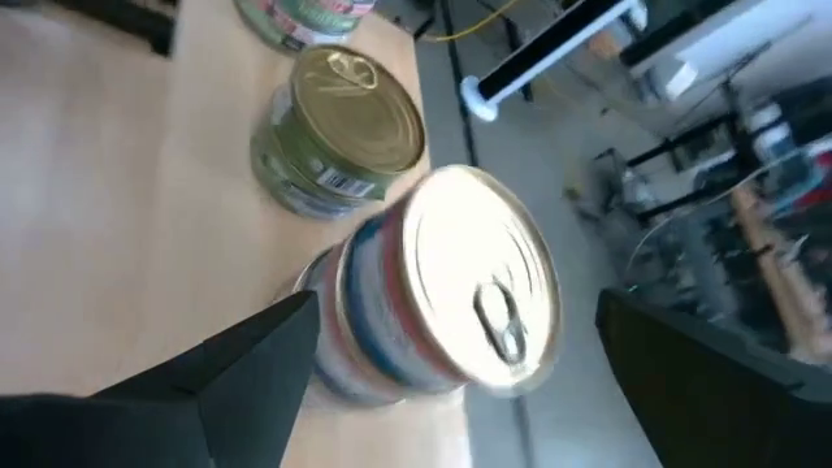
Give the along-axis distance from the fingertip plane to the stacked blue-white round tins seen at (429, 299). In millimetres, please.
29mm
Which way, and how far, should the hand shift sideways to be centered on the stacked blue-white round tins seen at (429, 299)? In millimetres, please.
left by 9mm
